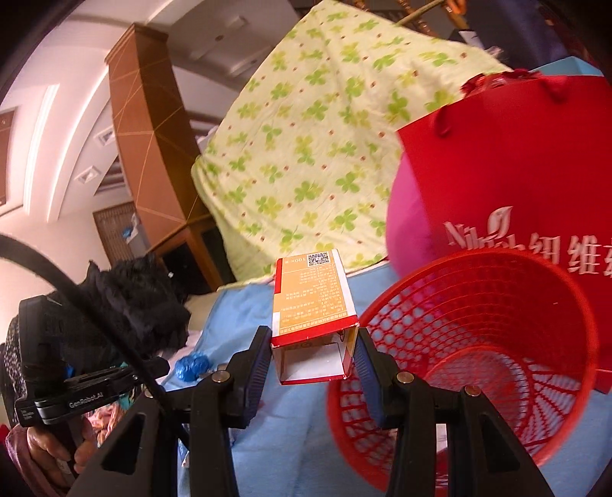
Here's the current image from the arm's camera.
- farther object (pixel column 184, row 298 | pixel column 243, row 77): pixel column 243, row 77
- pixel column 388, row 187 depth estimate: 82 centimeters
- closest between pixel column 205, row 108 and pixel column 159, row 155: pixel column 159, row 155
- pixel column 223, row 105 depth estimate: 307 centimeters
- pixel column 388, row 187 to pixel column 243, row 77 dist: 359 centimeters
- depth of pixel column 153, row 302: 82 centimeters
